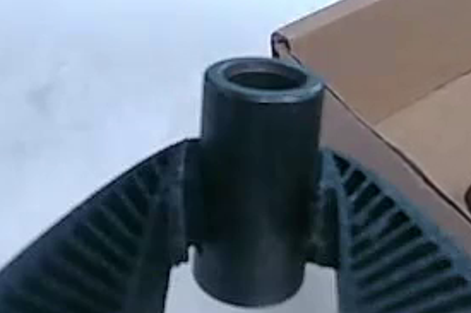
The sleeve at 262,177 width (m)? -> 0.018m
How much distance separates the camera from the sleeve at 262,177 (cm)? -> 11.6cm
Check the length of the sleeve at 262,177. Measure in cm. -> 4.0cm
